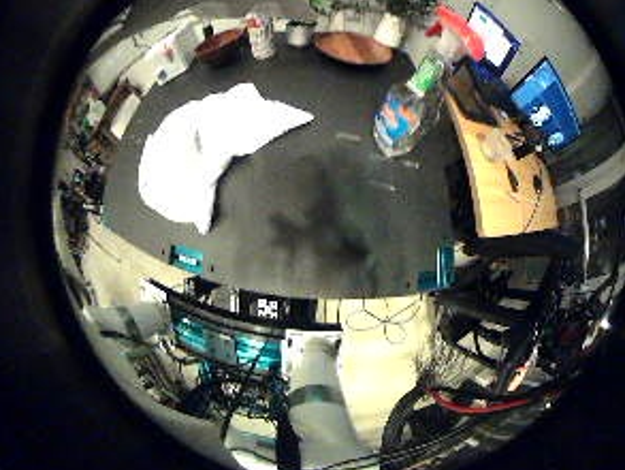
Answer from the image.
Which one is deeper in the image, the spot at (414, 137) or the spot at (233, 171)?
The spot at (233, 171)

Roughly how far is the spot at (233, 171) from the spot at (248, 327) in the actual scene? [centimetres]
35 centimeters

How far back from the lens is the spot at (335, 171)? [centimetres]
29 centimeters

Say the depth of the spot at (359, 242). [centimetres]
28 centimeters

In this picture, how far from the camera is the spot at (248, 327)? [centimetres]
36 centimeters

